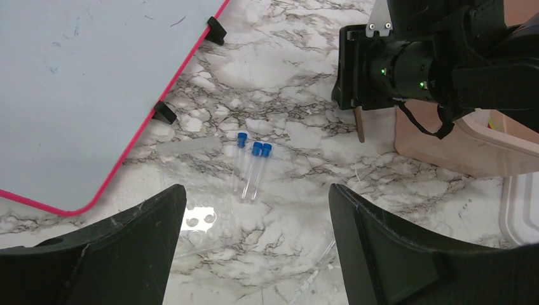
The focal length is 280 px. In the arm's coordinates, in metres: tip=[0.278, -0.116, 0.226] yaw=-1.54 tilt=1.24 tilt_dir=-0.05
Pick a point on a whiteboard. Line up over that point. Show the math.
Whiteboard: pixel (94, 54)
Going straight down, the gripper lands at: (226, 228)
Error right in the picture ≈ -0.153 m
Error up in the picture ≈ 0.164 m
Picture right, in the arm's axes = (cos(yaw), sin(yaw)) = (cos(-1.54), sin(-1.54)) = (0.031, -1.000)
Picture up, in the arm's axes = (-sin(yaw), cos(yaw)) = (1.000, 0.031)
Move = error right * picture right + error up * picture up = -0.153 * (0.031, -1.000) + 0.164 * (1.000, 0.031) = (0.159, 0.158) m
Target = tip + move = (0.278, -0.116) + (0.159, 0.158) = (0.437, 0.042) m
Length of the move = sqrt(0.159^2 + 0.158^2) = 0.224 m
Lined up already (within 0.02 m)? 0.224 >= 0.02, so no
